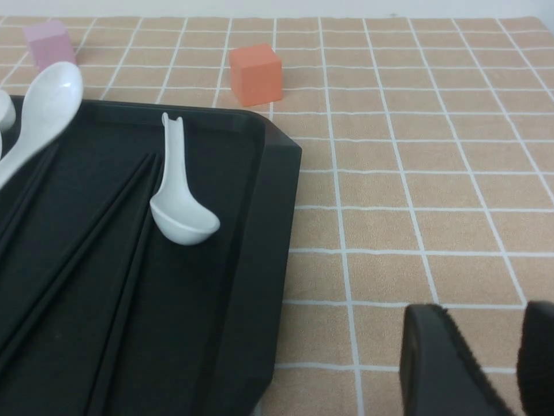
Question: Where along the depth axis is the surface at (223, 129), counting from the camera, in meters?
Answer: 0.44 metres

Question: What depth does the camera see the surface at (412, 195) at, in meters?
Answer: 0.38 metres

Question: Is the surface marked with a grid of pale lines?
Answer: Yes, pale lines form a grid across the surface.

Question: Give the depth of the surface at (360, 234) relative to the camera. [meters]
Answer: 0.35 metres

Question: nearer the camera? the lone white spoon at pixel (178, 208) or the surface at (553, 129)
Answer: the lone white spoon at pixel (178, 208)

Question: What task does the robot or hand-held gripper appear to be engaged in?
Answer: The gripper appears to be involved in a tabletop manipulation task, possibly handling or sorting objects, although it is not visibly holding anything and the exact goal is unclear.

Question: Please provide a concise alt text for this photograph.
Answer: White utensils and thin dark sticks rest in a black tray on a tan tiled surface, with two small blocks behind it and gripper fingers in the foreground.

